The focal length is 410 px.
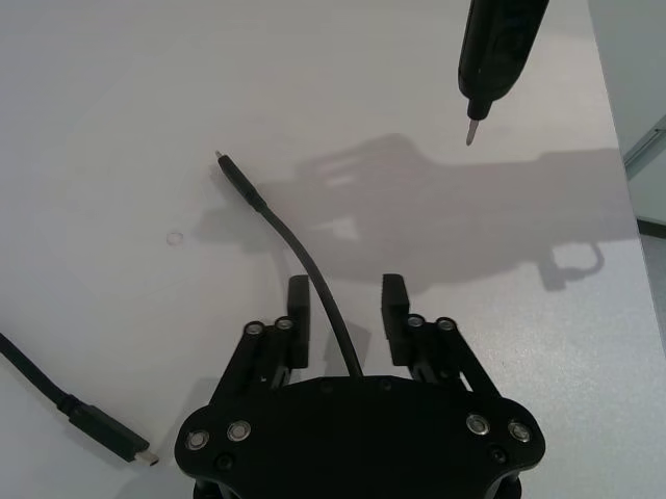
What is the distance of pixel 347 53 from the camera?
0.272 metres

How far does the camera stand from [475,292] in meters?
0.195

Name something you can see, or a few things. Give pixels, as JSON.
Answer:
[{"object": "long thin black data cable", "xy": [303, 244]}]

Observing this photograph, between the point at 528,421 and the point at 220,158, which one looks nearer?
the point at 528,421

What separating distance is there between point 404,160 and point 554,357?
125mm

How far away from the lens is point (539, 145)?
24.6 centimetres

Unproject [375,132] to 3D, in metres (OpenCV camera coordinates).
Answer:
(0.025, -0.069, 0.238)

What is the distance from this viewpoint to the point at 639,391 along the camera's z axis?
0.587ft

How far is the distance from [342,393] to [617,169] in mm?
224

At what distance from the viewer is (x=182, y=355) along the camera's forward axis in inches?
6.65

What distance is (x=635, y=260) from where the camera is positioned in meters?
0.211

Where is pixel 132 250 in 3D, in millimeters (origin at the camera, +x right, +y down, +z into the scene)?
(-93, -1, 190)

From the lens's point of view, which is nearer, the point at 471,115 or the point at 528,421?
the point at 528,421

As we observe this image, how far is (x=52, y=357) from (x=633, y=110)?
111.7 centimetres

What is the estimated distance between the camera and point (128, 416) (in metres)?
0.156

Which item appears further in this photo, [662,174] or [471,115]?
[662,174]

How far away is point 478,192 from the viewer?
0.224 m
